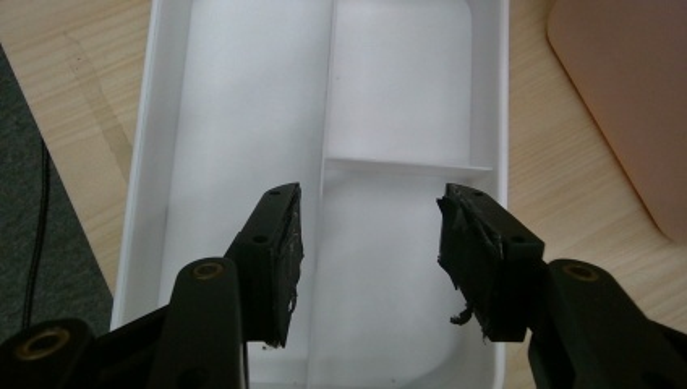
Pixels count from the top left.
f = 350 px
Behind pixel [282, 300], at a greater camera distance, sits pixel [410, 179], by 0.10 m.
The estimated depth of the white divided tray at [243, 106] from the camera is 0.18 m.
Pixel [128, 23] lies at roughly 0.18 m from the camera.
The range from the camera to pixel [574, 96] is 0.19 m.
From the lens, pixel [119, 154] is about 0.17 m away.
